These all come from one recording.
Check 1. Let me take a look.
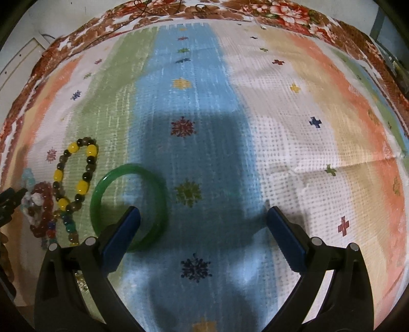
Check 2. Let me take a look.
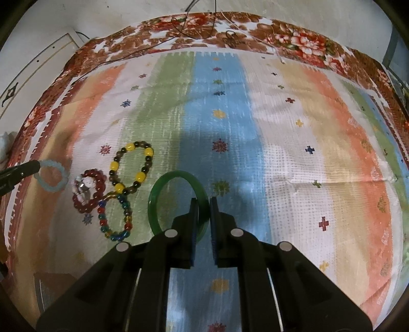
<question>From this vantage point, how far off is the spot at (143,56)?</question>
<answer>approximately 39.4cm</answer>
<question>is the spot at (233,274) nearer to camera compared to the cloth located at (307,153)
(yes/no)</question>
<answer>yes</answer>
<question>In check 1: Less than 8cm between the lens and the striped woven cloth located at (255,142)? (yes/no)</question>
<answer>no</answer>
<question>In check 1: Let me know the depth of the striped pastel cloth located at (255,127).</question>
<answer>approximately 13.6cm</answer>
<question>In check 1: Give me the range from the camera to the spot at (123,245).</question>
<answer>approximately 7.6cm</answer>
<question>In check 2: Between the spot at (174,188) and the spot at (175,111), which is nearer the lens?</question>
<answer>the spot at (174,188)</answer>
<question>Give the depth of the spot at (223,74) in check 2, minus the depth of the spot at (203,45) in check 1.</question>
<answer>10.1cm</answer>
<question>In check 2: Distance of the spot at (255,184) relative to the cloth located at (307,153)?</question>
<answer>approximately 10.4cm</answer>
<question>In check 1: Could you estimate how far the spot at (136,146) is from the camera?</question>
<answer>approximately 13.5cm</answer>
